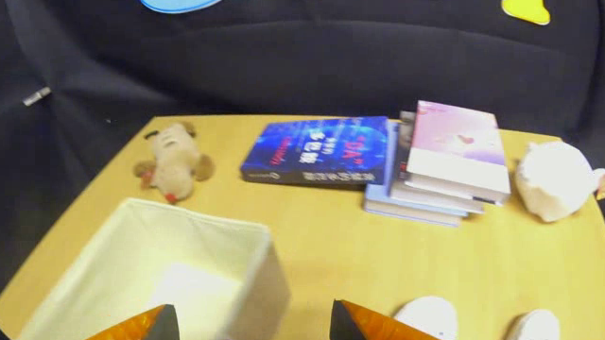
> does the camera sit more than 400 mm from the dark blue book seen at <318, 151>
Yes.
> distance camera the wooden table seen at <474, 267>
375 mm.
> Less than 490 mm from the camera: is that where the cream fabric storage box seen at <171, 286> is?
Yes.
> need distance the cream fabric storage box seen at <171, 286> to the small plush dog seen at <174, 161>
296 mm.
> Looking at this photo, would you say the small plush dog seen at <174, 161> is nearer to the camera than the spot at pixel <394, 165>?
No.
